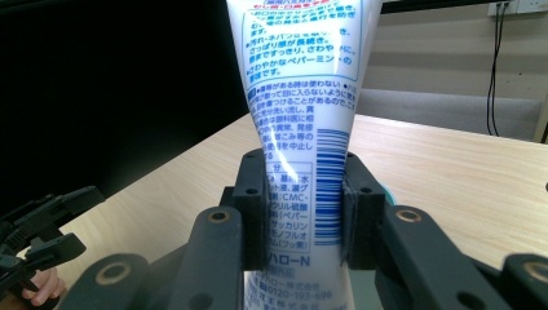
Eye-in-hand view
Can you estimate how far the tube at [300, 116] is from the point at [443, 265]?
=> Around 5.1 cm
Camera-to-tube at [300, 116] range?
=> Around 8.3 cm
In terms of distance to the camera, which is greater: the point at [403, 57] or the point at [327, 100]?
=> The point at [403, 57]
What is the depth value of the point at [443, 265]?
=> Around 5.5 cm
how far away is the point at [162, 216] from the camera in this shot
=> Around 41.9 cm
Please report the distance between the lens and the point at [167, 246].
=> Around 36.2 cm
Which has the larger distance to the camera, the point at [495, 216] or the point at [301, 159]?
=> The point at [495, 216]
